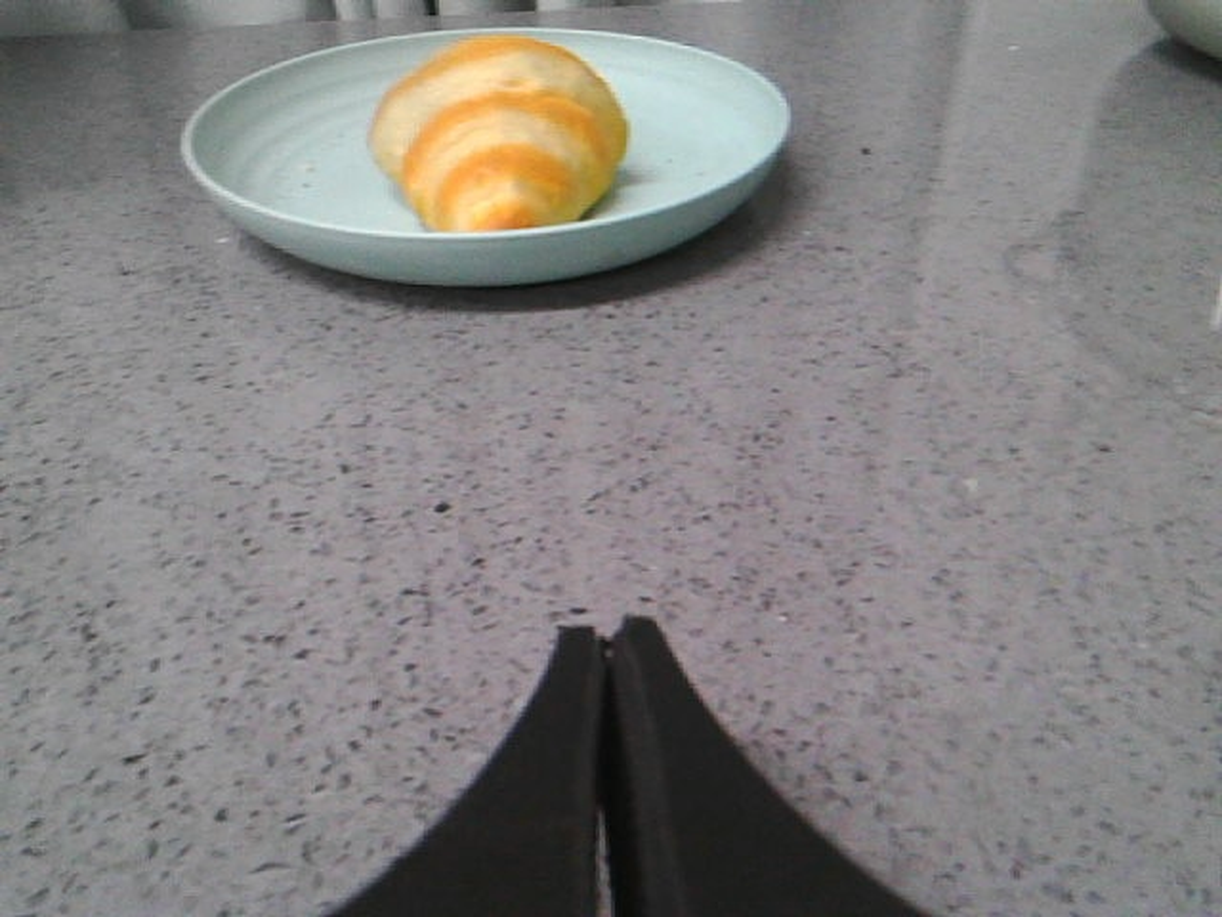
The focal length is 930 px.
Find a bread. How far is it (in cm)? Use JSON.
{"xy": [503, 134], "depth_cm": 27.0}
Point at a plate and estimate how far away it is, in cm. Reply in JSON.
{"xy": [273, 148], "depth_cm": 33.9}
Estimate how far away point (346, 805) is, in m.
0.147
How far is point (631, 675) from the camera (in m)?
0.097
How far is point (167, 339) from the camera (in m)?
0.256
